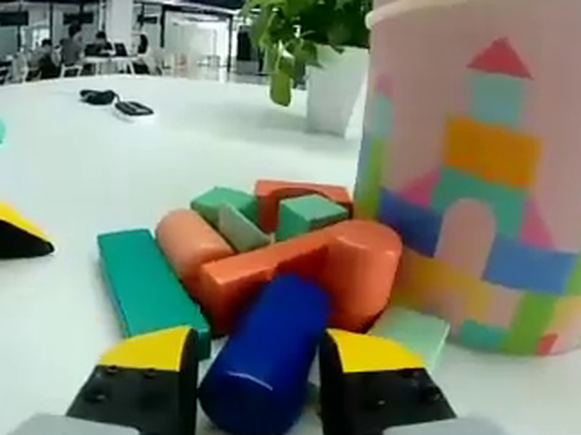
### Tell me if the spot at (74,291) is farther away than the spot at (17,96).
No.

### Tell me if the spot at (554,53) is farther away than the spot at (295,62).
No.

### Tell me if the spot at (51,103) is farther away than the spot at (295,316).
Yes.

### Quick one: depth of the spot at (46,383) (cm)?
10.6

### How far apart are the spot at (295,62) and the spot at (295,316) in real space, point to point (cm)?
46.4

